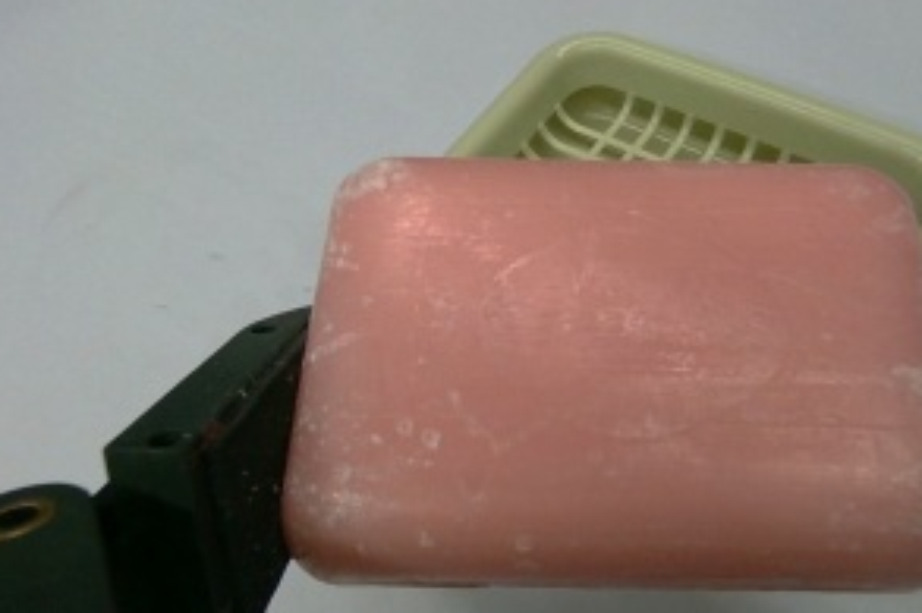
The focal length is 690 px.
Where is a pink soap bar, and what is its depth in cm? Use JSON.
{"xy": [627, 397], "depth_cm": 7.3}
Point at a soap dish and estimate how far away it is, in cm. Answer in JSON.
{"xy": [615, 99], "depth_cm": 20.9}
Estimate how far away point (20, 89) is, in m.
0.278
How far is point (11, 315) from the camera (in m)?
0.217
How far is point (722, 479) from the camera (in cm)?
7.0
